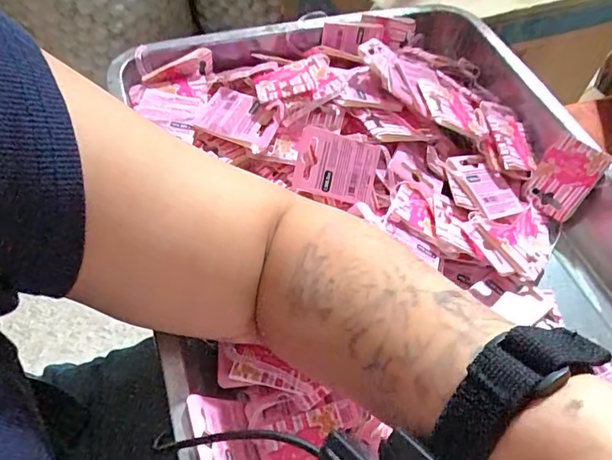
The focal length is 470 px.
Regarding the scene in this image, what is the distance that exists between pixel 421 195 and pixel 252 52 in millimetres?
195

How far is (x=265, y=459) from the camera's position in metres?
0.260

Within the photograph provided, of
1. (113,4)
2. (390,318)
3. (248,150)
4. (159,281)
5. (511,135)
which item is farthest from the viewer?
(113,4)

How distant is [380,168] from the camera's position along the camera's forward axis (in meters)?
0.345

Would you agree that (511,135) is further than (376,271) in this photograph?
Yes

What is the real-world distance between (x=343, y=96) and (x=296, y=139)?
0.047 metres

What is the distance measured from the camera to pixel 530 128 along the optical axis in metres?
0.407

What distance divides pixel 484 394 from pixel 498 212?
218 millimetres

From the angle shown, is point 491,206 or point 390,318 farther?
point 491,206

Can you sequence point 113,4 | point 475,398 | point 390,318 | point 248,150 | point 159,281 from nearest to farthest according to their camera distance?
point 475,398 < point 390,318 < point 159,281 < point 248,150 < point 113,4

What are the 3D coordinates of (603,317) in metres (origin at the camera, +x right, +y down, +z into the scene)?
(0.212, 0.062, 0.326)

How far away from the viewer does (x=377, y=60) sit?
0.367 metres

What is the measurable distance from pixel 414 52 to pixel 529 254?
0.207 m

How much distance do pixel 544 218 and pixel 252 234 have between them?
0.255 metres

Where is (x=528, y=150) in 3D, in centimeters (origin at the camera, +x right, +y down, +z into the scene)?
(19.1, -6.7, 39.4)

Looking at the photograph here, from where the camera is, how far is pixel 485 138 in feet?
1.196

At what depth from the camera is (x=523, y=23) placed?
0.953 m

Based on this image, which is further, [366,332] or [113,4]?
[113,4]

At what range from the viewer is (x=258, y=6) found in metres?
1.250

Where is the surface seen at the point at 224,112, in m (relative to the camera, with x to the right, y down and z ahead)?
(-0.060, -0.087, 0.351)

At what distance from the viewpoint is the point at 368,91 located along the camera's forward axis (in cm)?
36.8

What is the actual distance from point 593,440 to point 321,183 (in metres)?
0.238

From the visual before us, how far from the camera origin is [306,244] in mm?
228
